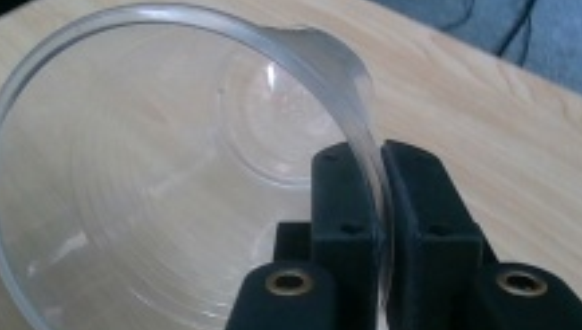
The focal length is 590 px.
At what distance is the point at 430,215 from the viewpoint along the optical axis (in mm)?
82

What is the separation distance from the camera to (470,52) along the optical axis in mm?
418

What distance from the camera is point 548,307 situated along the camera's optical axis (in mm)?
66

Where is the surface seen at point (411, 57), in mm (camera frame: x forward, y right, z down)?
(422, 88, -78)

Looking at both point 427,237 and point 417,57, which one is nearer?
point 427,237

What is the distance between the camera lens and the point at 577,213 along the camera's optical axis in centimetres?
31.4

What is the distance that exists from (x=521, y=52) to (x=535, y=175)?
1.071 metres

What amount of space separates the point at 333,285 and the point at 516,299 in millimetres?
22

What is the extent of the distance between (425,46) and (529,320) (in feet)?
1.264

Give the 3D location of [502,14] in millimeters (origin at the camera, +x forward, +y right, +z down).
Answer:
(1400, 517, -366)

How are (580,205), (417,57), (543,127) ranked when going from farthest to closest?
(417,57)
(543,127)
(580,205)

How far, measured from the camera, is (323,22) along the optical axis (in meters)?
0.464

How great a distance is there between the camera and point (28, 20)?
52.2 centimetres

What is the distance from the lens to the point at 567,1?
55.25 inches

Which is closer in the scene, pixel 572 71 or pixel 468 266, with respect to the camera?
pixel 468 266

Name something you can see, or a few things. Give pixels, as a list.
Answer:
- clear plastic cup [151, 178]

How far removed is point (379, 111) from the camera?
0.389m

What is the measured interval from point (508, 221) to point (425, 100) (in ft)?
0.354
